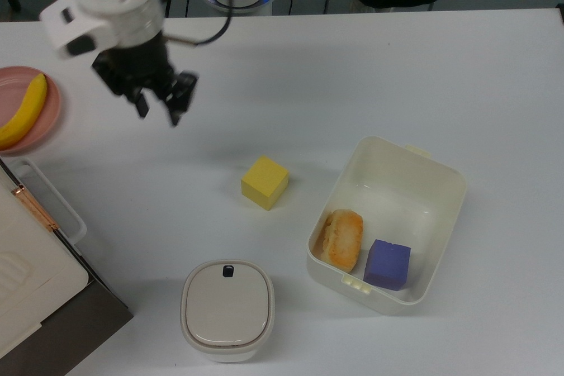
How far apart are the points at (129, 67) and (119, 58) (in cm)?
1.6
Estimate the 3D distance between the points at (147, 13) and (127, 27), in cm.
2.6
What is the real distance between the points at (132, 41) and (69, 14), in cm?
6.7
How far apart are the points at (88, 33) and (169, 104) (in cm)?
16.7
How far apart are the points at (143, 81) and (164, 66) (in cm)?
5.1
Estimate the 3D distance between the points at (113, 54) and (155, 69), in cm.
5.1
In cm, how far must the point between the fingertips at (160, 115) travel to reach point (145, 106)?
2.4
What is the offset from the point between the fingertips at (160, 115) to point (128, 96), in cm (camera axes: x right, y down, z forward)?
-3.5, -1.8, -4.1
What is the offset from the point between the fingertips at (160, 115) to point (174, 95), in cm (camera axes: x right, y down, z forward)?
3.0, -1.9, -4.6
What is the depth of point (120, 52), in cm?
55.8
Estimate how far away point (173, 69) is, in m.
0.624
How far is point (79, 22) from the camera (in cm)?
51.0
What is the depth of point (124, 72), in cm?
59.0
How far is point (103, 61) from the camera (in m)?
0.639
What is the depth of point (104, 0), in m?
0.488
